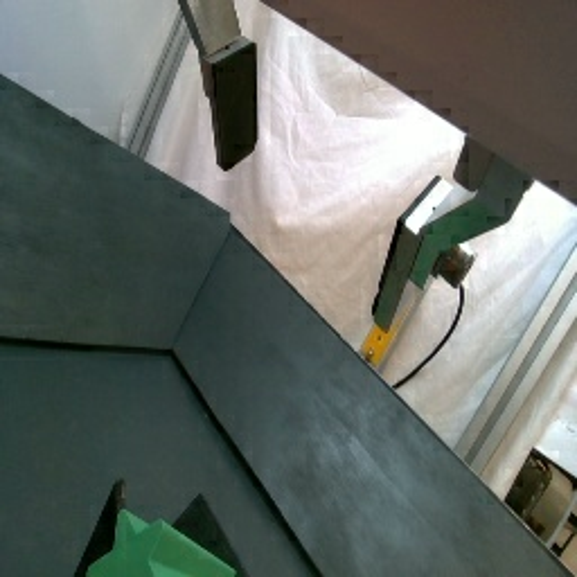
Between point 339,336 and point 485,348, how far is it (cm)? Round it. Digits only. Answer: 22
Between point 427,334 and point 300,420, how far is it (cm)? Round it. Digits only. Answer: 25
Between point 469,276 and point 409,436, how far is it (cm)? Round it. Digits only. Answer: 22
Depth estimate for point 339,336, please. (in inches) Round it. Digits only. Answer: 21
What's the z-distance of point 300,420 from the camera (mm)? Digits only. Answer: 464
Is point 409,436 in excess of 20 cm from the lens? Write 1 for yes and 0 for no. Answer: 1
